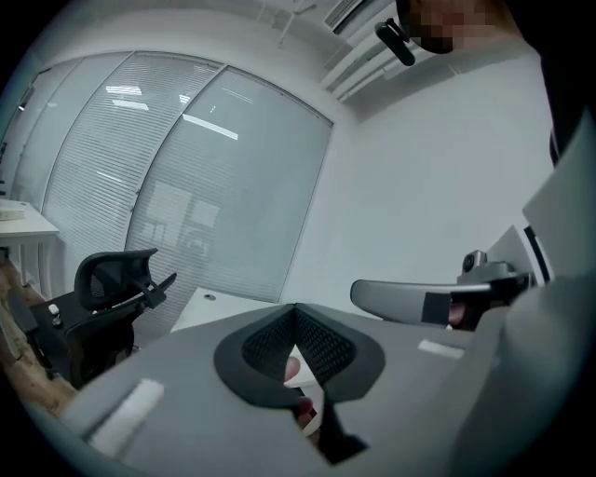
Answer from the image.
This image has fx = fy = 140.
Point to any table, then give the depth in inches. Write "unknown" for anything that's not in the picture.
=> [209, 306], 23.1 inches
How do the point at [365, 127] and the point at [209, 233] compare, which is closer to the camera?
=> That's the point at [209, 233].
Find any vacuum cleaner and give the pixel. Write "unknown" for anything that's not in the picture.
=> unknown
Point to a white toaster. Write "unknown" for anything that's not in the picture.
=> unknown
